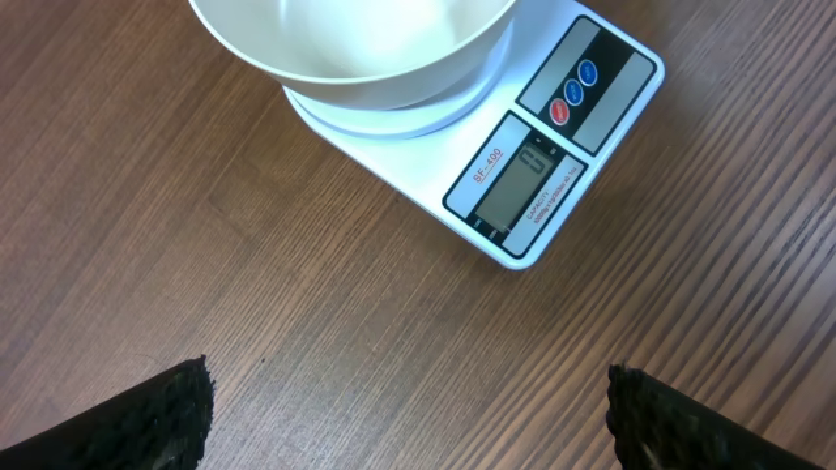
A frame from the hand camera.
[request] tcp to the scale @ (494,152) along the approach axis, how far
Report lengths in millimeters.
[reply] 166 mm
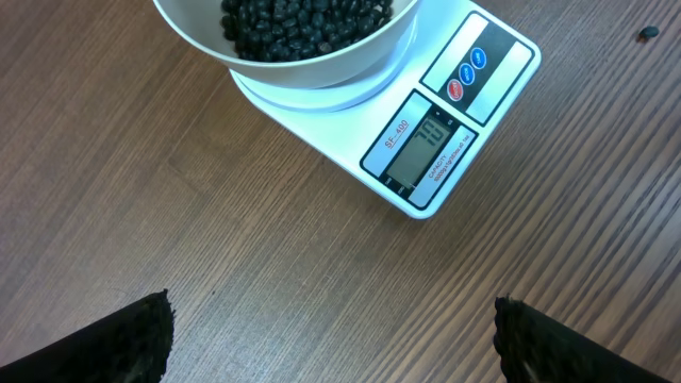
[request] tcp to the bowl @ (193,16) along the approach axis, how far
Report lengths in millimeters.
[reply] 160 mm
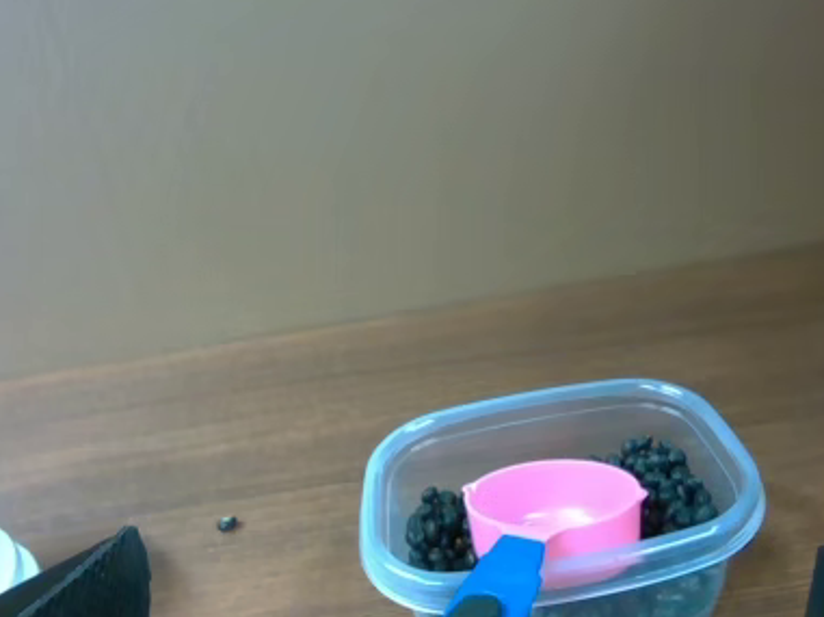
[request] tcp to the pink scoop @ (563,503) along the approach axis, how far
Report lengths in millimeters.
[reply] 171 mm
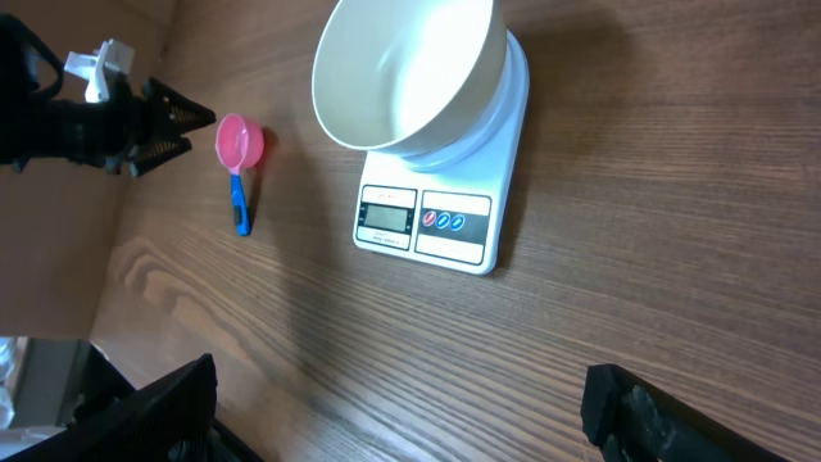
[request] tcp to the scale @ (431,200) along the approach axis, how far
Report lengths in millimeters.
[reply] 265 mm
